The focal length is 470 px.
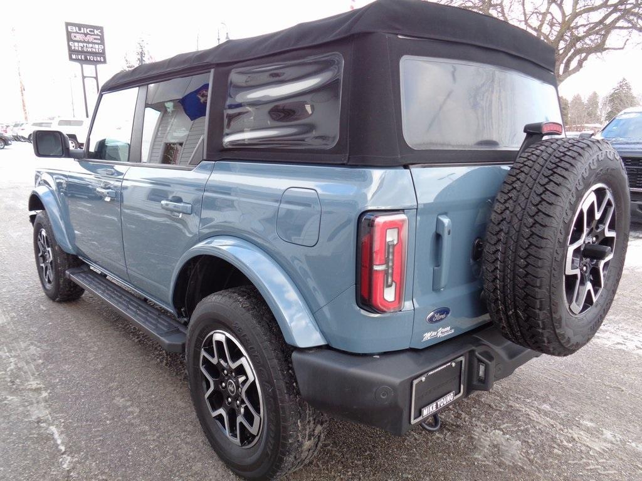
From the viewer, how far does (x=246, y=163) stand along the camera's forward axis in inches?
90.4

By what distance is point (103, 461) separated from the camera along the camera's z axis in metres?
2.36

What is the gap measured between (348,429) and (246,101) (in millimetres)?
1827

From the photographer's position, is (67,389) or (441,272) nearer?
(441,272)

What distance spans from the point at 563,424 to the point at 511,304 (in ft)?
4.09

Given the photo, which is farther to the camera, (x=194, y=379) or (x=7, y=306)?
(x=7, y=306)

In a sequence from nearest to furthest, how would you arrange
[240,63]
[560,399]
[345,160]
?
[345,160]
[240,63]
[560,399]

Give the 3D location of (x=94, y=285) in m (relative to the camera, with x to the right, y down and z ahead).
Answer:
(-1.81, 0.36, 3.76)

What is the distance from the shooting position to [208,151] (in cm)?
251

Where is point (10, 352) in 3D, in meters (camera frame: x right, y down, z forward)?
(-2.32, 0.84, 3.54)

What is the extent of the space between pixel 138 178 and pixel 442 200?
199cm

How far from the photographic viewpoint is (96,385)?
3.06m

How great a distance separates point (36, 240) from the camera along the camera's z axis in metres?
4.71

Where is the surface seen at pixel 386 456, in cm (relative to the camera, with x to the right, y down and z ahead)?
(33, 110, 239)

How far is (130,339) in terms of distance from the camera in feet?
12.4

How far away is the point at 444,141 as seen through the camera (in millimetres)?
2000

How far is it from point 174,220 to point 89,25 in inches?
1367

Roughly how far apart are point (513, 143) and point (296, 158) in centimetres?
111

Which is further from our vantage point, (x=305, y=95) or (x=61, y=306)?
(x=61, y=306)

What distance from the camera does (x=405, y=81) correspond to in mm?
1885

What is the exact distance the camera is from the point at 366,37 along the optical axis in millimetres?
1827

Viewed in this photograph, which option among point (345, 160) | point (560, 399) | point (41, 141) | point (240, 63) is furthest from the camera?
point (41, 141)

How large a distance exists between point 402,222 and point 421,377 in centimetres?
59
